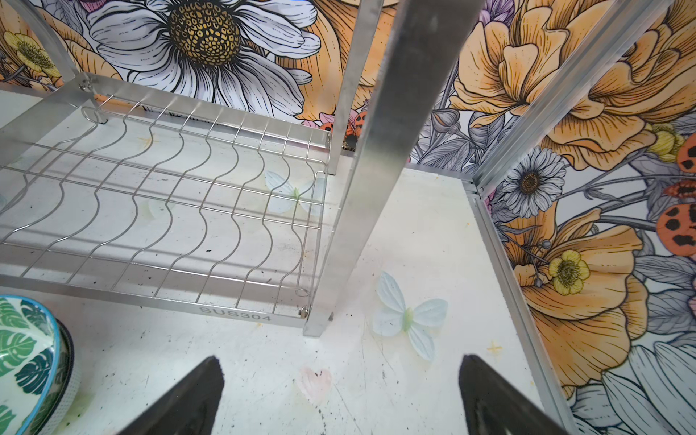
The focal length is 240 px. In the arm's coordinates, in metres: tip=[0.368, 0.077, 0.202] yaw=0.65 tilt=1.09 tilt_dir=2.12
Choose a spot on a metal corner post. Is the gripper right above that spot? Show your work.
Metal corner post: at (433, 24)
Going straight down, the gripper lands at: (301, 399)
Gap right in the picture ≈ 0.010 m
Gap up in the picture ≈ 0.066 m
Picture right, in the arm's axes = (cos(yaw), sin(yaw)) = (cos(0.65), sin(0.65)) = (0.796, 0.605)
Picture up, in the arm's axes = (-sin(yaw), cos(yaw)) = (-0.605, 0.796)
Move = gap right * picture right + gap up * picture up = 0.010 * (0.796, 0.605) + 0.066 * (-0.605, 0.796) = (-0.032, 0.059) m
Goal = tip + move = (0.368, 0.077) + (-0.032, 0.059) = (0.336, 0.136) m
Length of the move = sqrt((-0.032)^2 + 0.059^2) = 0.067 m
Lined up (within 0.02 m)? 0.067 >= 0.02, so no
